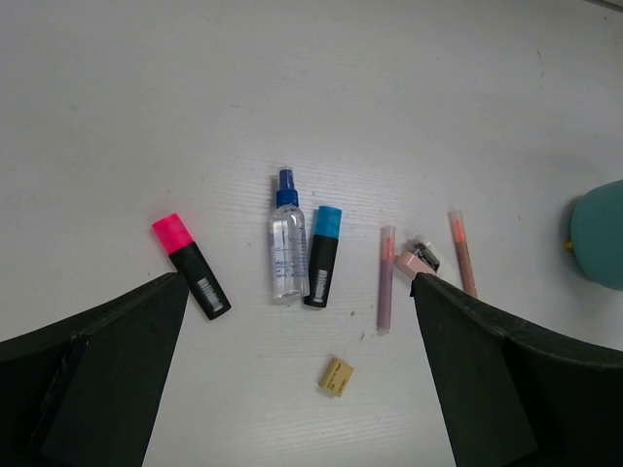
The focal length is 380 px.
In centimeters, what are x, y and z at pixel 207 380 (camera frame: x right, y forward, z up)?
(-10.0, 35.4, -13.3)

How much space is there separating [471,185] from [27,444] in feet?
1.62

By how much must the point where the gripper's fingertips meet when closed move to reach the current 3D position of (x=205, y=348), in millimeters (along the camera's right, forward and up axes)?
(-96, 209, -87)

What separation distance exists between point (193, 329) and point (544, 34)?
639mm

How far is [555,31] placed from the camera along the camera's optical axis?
574 millimetres

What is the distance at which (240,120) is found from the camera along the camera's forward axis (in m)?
0.40

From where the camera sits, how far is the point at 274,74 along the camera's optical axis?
0.42 metres

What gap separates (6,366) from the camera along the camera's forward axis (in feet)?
0.21

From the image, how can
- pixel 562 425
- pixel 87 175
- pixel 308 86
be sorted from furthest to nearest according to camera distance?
pixel 308 86 → pixel 87 175 → pixel 562 425

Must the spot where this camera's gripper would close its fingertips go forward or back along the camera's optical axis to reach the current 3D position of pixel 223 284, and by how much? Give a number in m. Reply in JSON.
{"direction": "forward", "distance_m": 0.222}

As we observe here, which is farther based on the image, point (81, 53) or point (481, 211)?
point (481, 211)

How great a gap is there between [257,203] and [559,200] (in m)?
0.42

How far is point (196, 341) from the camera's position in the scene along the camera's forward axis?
0.36m

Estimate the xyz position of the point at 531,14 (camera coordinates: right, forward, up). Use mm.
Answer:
(324, 562, 336)

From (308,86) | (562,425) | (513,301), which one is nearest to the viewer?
(562,425)

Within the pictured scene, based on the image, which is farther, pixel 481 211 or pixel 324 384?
pixel 481 211

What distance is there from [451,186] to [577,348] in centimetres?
42.4

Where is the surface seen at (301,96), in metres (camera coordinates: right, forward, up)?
(-0.015, 0.425, 0.159)

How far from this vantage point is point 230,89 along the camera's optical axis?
15.80 inches

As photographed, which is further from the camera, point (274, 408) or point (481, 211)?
point (481, 211)

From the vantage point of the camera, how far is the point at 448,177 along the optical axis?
0.47m

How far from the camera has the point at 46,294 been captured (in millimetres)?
324

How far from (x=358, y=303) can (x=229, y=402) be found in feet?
0.54

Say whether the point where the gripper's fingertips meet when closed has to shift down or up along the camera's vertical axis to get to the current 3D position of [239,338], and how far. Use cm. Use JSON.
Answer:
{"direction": "down", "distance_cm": 8.0}

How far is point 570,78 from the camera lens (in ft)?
1.87

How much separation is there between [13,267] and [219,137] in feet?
0.71

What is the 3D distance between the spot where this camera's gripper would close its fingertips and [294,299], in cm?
24.6
